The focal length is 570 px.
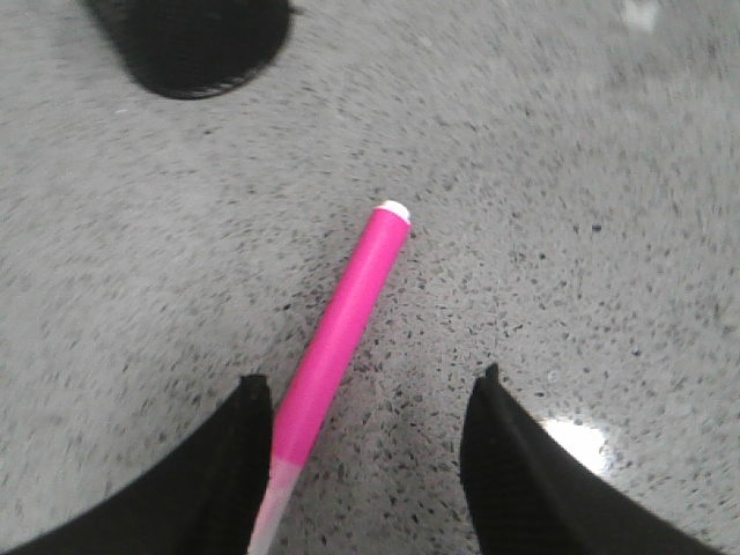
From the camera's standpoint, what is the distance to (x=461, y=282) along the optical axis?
0.694 feet

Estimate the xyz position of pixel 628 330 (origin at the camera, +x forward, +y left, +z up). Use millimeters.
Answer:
(199, -89, -26)

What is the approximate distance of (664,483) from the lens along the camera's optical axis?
18.1 centimetres

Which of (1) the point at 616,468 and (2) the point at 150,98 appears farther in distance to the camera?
(2) the point at 150,98

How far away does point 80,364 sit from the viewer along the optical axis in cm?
21.6

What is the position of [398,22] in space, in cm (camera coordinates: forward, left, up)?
(25.7, -1.2, 10.4)

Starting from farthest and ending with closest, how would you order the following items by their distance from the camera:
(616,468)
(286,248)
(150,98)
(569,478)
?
(150,98) > (286,248) > (616,468) > (569,478)

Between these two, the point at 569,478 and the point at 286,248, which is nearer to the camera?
the point at 569,478

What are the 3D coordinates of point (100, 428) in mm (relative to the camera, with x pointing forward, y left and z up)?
(206, 97, -62)

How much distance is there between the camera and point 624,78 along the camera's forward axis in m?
0.234

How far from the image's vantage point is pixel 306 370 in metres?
0.191

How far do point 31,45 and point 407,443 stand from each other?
255mm

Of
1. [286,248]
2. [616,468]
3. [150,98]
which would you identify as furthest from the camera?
[150,98]

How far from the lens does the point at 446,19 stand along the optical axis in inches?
10.02

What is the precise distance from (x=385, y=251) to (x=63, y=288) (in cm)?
13.1

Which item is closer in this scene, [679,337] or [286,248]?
[679,337]

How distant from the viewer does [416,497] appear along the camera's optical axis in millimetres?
188

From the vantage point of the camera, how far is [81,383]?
8.40 inches

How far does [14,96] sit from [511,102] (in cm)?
22.5

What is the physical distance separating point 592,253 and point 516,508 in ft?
0.475

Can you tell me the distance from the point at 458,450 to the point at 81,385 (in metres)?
0.139

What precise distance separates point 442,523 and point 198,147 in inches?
6.87

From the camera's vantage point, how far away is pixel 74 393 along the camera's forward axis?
21.2 cm
